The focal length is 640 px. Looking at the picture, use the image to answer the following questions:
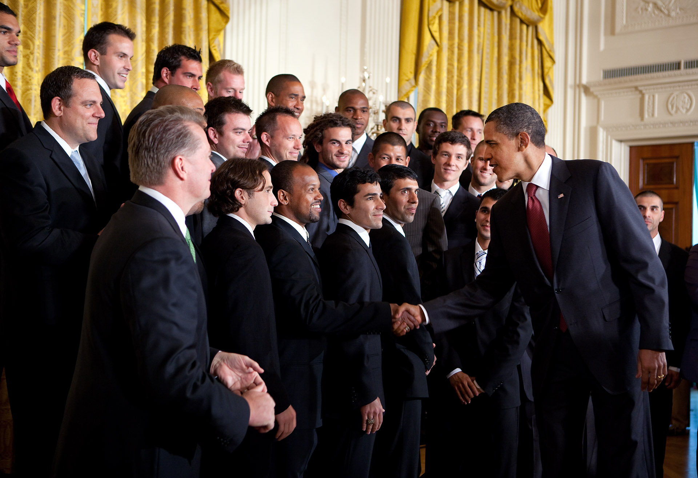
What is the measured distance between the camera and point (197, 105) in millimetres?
3324

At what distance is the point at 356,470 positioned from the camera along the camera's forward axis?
2830 millimetres

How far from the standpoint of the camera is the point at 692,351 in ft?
12.4

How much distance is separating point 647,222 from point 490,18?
504cm

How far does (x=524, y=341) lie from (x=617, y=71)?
6813 mm

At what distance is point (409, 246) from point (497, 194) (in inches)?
34.8

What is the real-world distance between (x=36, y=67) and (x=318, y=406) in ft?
12.3

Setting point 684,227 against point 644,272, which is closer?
point 644,272

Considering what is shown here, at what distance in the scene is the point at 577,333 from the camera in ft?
8.16

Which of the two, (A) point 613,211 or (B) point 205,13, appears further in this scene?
(B) point 205,13

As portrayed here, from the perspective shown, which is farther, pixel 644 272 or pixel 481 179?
pixel 481 179

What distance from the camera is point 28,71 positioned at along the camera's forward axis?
4852 millimetres

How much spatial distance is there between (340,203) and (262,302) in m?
0.94

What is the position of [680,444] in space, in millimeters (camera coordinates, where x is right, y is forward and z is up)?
(2533, 4918, -1570)

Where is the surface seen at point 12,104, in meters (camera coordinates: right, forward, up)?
(-1.63, 3.12, 0.65)

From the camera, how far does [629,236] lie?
7.97 ft

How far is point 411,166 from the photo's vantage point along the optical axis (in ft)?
16.6

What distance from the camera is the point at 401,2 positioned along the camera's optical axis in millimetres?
7852

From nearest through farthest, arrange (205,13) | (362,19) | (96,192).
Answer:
1. (96,192)
2. (205,13)
3. (362,19)

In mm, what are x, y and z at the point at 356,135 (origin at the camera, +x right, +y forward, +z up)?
(54, 4941, 796)

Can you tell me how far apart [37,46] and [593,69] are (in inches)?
290

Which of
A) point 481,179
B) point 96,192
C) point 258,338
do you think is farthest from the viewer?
point 481,179

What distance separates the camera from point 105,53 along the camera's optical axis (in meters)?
3.68
